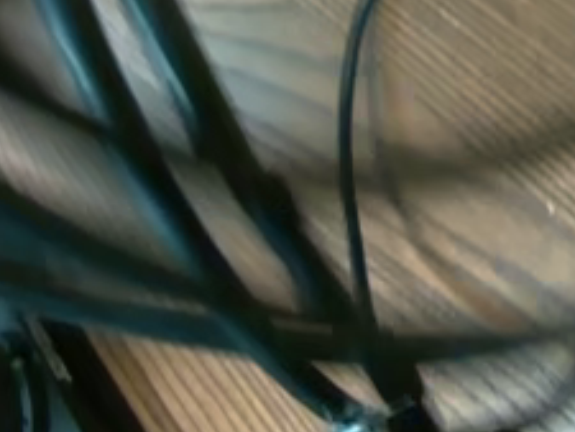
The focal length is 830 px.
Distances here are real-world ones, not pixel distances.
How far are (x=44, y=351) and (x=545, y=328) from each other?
0.832ft

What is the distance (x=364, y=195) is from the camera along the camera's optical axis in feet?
0.91

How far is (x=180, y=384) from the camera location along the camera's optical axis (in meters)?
0.37

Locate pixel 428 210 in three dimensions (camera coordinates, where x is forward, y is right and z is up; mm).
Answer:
(255, 44, 2)

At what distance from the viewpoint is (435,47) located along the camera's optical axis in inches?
9.83

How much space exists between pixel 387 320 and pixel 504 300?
1.92 inches

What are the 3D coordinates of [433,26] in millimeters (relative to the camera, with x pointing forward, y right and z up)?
(250, 45, 58)

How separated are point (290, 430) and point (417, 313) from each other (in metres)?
0.08

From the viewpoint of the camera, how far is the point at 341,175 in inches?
11.20

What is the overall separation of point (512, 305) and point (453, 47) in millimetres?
79

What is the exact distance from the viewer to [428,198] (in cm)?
25.4

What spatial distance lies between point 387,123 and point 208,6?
113mm

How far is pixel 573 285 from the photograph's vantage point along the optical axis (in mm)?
215

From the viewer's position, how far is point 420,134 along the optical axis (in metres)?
0.26

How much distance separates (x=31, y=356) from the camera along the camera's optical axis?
403 millimetres

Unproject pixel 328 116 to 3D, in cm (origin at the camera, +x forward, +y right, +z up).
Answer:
(28.9, 1.5, 3.5)

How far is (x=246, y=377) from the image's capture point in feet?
1.09
